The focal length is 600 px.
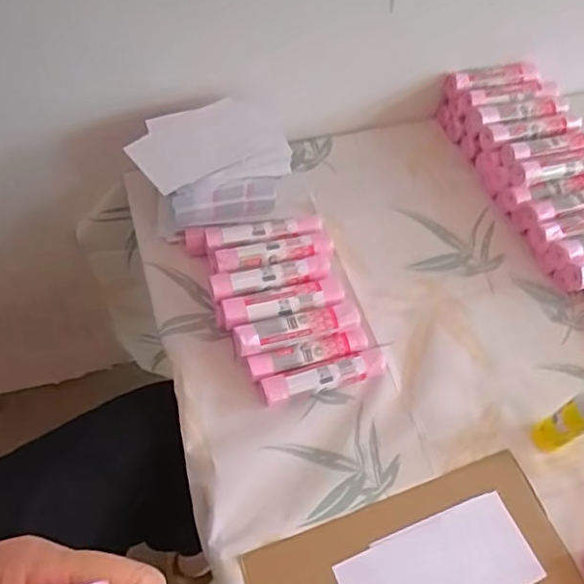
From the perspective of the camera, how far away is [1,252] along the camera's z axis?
764 millimetres

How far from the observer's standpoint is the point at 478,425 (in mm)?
572

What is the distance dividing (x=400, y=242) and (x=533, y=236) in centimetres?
14.2

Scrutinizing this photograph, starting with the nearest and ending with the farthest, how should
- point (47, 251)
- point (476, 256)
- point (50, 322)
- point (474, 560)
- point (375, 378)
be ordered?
point (474, 560)
point (375, 378)
point (476, 256)
point (47, 251)
point (50, 322)

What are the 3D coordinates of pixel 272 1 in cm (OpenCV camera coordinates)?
(-1.7, -25.0, 52.0)

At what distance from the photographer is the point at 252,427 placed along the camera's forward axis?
21.46 inches

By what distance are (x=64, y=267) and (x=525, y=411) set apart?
60.2cm

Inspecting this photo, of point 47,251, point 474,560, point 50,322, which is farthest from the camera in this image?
point 50,322

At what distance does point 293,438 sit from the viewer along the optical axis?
1.783ft

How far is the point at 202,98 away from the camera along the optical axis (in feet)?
2.069

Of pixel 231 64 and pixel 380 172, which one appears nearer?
pixel 231 64

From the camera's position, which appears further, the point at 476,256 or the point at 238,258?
the point at 476,256

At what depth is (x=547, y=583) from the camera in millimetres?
502

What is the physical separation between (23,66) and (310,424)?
41.5cm

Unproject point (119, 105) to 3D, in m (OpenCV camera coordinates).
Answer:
(-0.176, -0.190, 0.611)

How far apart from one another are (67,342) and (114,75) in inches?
19.28

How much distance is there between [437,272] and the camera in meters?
0.658

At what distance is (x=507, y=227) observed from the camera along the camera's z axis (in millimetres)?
694

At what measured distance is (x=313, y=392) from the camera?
0.561m

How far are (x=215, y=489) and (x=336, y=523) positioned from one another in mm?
108

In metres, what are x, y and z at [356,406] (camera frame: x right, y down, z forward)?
(0.061, 0.109, 0.569)

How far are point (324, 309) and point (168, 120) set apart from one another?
25.2cm
